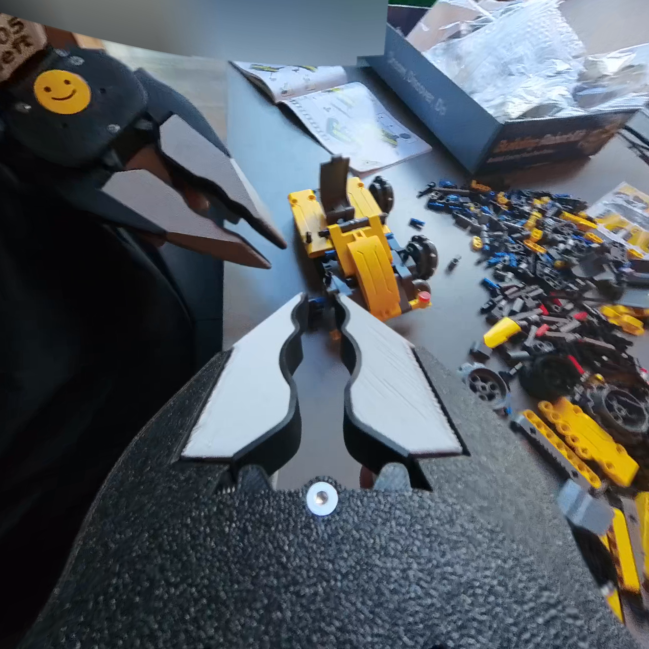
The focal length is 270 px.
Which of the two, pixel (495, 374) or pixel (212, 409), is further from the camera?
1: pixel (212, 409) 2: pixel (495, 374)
2

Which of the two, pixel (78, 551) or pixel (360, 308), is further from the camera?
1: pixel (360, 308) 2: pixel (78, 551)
1

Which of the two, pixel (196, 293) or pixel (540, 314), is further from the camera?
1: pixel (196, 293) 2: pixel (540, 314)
1

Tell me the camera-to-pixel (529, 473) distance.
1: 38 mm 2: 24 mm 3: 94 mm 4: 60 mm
4

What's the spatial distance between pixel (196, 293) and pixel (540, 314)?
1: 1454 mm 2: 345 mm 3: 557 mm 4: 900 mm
2

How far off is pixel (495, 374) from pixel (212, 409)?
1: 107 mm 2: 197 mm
2

